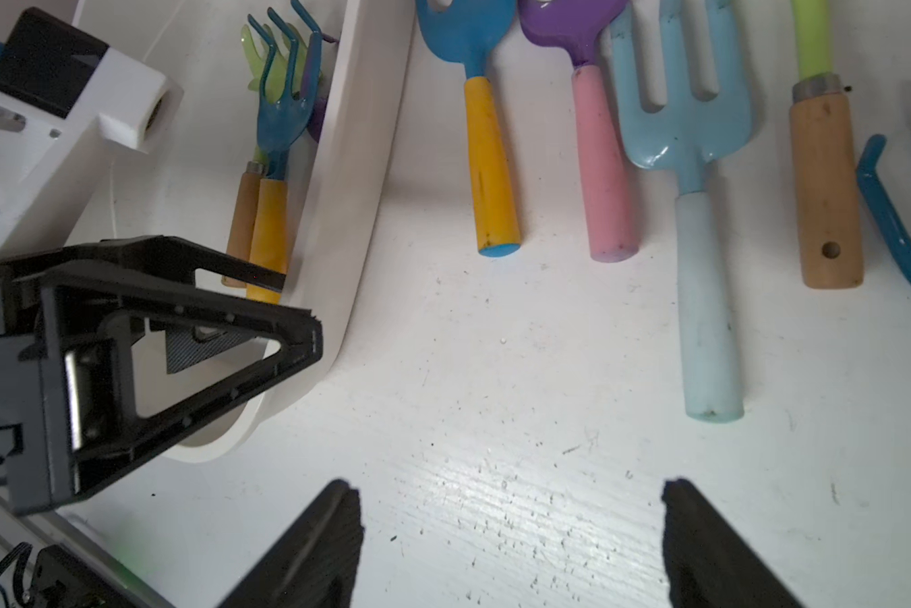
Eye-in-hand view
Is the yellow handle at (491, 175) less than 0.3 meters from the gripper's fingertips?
Yes
